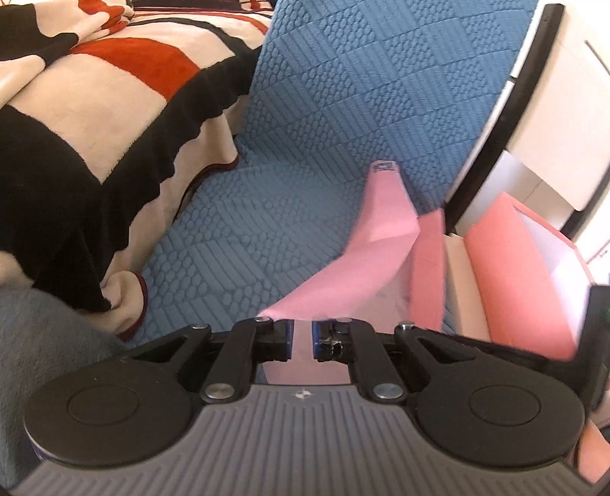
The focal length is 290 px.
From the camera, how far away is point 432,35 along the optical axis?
0.891 feet

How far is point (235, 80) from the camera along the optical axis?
32.8 centimetres

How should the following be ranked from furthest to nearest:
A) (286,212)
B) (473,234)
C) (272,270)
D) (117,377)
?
(473,234), (286,212), (272,270), (117,377)

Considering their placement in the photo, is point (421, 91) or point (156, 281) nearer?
point (156, 281)

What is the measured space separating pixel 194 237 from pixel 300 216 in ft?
0.407

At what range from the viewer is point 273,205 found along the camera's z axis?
0.324 meters

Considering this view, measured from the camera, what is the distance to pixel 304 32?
294mm

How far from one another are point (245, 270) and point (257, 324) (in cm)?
15.8

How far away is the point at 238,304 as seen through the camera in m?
0.230

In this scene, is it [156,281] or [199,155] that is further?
[199,155]

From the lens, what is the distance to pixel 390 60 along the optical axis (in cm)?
30.9

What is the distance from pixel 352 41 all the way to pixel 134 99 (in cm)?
27.6

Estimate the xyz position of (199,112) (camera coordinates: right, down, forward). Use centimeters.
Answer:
(-11.4, -14.7, 27.8)

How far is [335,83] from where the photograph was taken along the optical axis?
0.342 metres

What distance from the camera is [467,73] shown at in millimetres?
294

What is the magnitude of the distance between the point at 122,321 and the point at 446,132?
0.452 metres

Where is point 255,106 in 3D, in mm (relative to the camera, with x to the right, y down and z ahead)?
(-66, -195, 366)

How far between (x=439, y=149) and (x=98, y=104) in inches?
16.70

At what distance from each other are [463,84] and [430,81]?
0.169 feet

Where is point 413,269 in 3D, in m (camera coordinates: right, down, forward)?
(0.129, 0.030, 0.312)

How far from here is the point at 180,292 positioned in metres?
0.219

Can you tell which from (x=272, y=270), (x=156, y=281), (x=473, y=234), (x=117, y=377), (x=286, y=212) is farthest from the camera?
(x=473, y=234)

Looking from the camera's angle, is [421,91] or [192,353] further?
[421,91]
